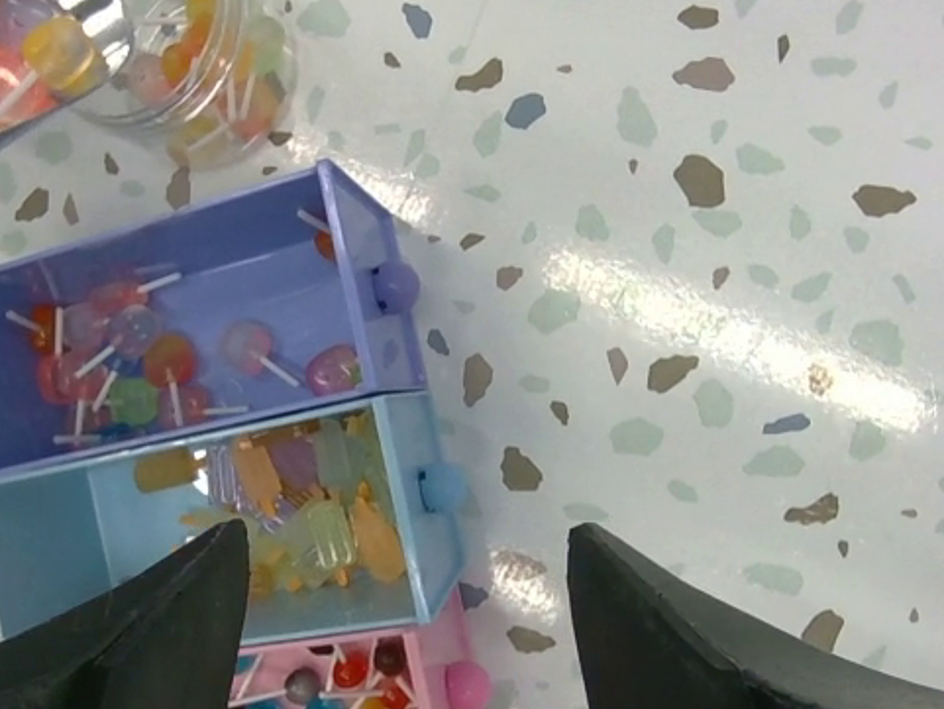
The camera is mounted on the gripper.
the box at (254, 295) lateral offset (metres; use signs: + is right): -0.065
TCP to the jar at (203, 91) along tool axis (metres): 0.199
